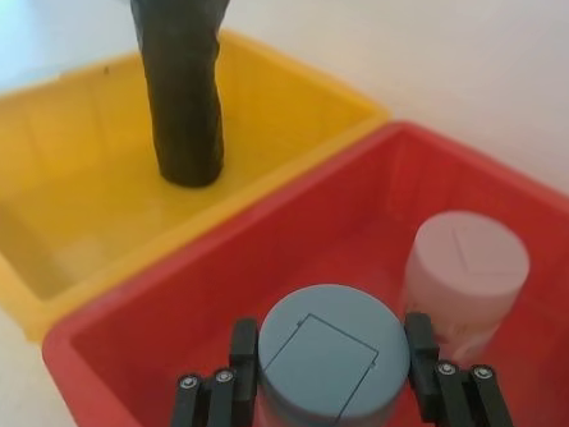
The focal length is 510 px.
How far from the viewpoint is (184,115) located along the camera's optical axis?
0.324 metres

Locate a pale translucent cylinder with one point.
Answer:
(468, 267)

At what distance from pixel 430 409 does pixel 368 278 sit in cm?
16.6

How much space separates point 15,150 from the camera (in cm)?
33.7

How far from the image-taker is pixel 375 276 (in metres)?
0.309

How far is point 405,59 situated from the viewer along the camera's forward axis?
1.253ft

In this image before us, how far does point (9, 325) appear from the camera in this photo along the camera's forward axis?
0.276 meters

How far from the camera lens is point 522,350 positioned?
0.895 feet

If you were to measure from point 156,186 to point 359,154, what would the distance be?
6.03 inches

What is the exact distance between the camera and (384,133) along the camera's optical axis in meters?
0.308

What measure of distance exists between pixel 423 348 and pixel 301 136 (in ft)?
0.814

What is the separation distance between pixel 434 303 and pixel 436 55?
0.220 meters

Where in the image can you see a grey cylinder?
[321,356]

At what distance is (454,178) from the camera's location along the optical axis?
30.0cm

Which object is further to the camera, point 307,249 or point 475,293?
point 307,249

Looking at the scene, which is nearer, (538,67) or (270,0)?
(538,67)

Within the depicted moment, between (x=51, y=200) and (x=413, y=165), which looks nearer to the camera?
(x=413, y=165)

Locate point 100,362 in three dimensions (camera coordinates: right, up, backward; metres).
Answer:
(-0.075, -0.061, -0.209)

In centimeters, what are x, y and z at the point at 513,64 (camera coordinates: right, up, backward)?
(15.1, 9.8, -32.6)
